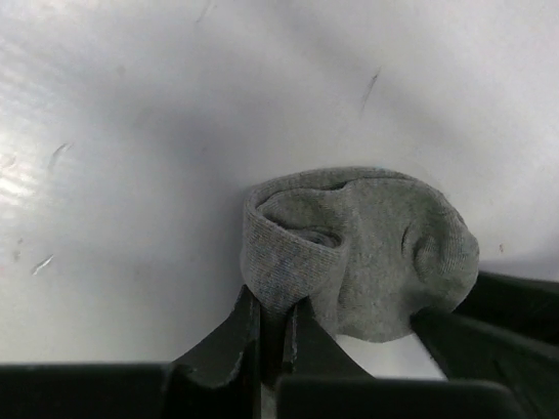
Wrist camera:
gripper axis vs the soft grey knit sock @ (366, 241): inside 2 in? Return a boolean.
true
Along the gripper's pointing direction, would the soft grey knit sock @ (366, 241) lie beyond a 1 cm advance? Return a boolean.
true
